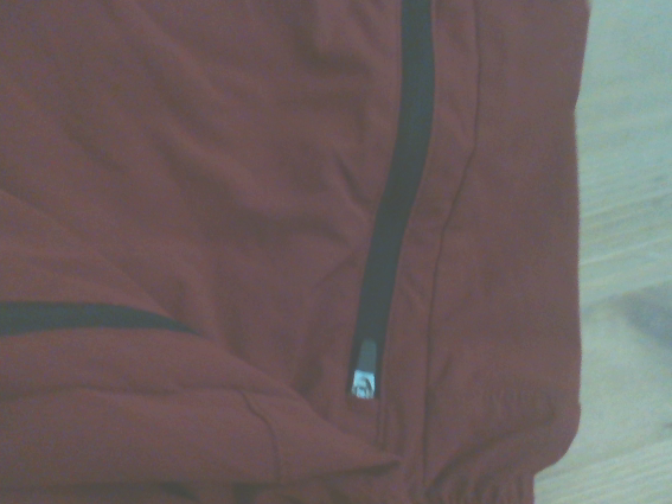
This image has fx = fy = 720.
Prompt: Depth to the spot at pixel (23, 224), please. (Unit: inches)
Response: Approx. 7.8 inches.

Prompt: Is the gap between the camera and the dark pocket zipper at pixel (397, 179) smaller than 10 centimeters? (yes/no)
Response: No.

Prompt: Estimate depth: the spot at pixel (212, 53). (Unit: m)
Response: Approx. 0.224 meters.

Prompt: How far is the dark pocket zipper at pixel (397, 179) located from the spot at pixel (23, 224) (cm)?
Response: Approx. 11.0 centimeters.

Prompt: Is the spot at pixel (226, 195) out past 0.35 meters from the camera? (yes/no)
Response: No.

